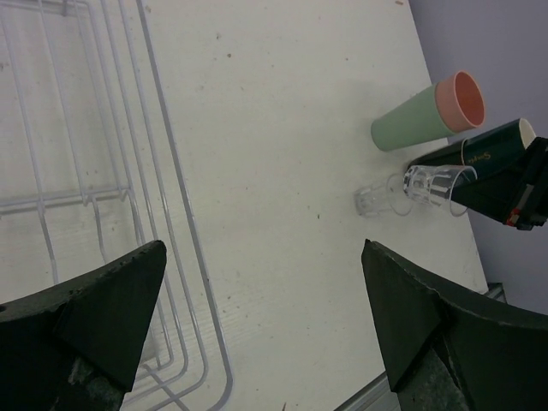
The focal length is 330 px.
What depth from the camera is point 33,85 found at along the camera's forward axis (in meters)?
0.305

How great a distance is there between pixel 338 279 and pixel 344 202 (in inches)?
4.68

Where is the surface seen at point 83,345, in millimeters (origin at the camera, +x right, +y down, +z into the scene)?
(-52, 36, 87)

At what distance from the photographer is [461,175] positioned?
41.8cm

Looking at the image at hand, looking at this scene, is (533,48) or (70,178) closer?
(70,178)

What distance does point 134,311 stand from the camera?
0.384 ft

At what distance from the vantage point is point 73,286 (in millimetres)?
94

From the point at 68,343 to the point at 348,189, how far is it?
18.97 inches

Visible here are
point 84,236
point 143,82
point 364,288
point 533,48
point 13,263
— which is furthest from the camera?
point 533,48

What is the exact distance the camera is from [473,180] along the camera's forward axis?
41.1 centimetres

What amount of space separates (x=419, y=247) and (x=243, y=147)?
0.389m

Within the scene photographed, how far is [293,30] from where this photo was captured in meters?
0.524

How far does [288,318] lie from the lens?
422mm

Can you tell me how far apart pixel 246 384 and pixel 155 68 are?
36.8 centimetres

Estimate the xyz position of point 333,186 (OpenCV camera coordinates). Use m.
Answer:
(0.083, -0.034, 0.512)

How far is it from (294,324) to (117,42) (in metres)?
0.388

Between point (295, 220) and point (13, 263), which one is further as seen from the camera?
point (295, 220)

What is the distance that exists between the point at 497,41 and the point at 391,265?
2.664 feet

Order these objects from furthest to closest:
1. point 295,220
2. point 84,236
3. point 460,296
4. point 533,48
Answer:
point 533,48 > point 295,220 > point 84,236 > point 460,296

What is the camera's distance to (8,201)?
0.278m

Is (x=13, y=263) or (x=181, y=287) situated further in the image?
(x=181, y=287)

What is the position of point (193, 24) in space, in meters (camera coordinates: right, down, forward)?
(-0.109, -0.232, 0.418)

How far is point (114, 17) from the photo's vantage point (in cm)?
36.1
